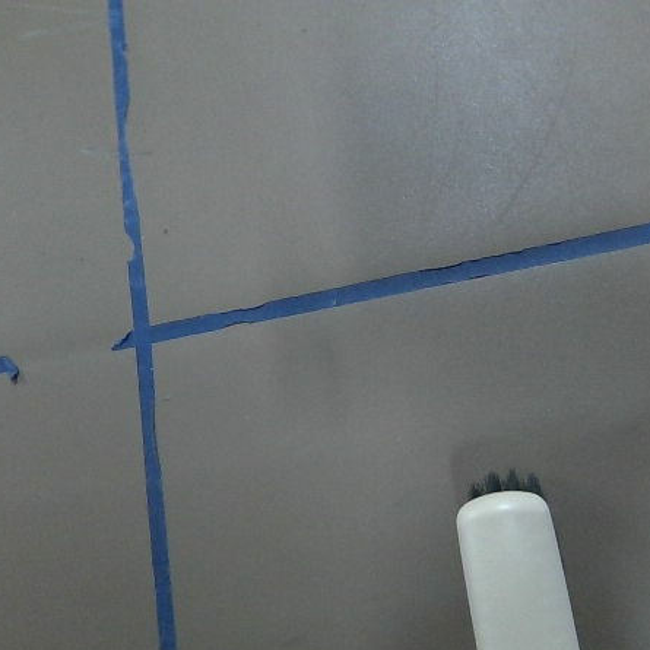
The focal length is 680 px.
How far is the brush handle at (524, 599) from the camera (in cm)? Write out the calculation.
Real size ≈ 3.9 cm
Edges: (471, 609), (568, 591)
Size in the image = √((568 - 471)² + (609 - 591)²) = 99 px
Distance from the camera = focal length × real size / size in the image = 680 × 3.9 / 99 = 26.8 cm
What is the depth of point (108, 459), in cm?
37.7
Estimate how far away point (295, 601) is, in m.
0.346
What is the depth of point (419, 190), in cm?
35.8
